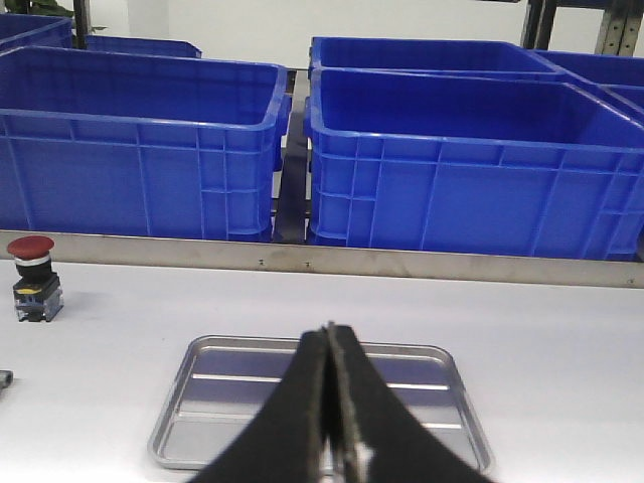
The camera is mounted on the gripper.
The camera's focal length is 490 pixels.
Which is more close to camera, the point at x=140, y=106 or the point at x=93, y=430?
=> point at x=93, y=430
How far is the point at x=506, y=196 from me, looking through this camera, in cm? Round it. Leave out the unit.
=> 55
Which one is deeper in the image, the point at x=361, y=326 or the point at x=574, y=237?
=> point at x=574, y=237
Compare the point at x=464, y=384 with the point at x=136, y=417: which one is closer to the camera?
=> point at x=136, y=417
